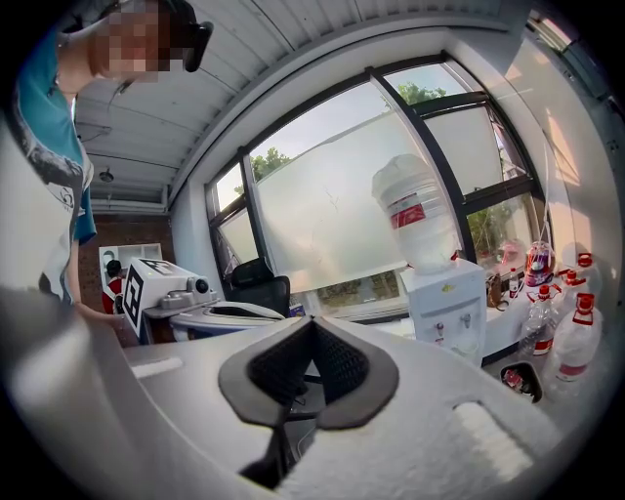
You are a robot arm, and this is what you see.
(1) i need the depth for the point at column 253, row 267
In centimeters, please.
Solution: approximately 100.9 centimeters
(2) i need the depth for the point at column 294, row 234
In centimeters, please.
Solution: approximately 138.9 centimeters
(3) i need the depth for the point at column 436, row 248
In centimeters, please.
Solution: approximately 43.1 centimeters
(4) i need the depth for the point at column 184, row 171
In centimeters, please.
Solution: approximately 157.2 centimeters
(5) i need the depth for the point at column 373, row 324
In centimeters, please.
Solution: approximately 106.0 centimeters
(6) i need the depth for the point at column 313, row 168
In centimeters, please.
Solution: approximately 124.4 centimeters
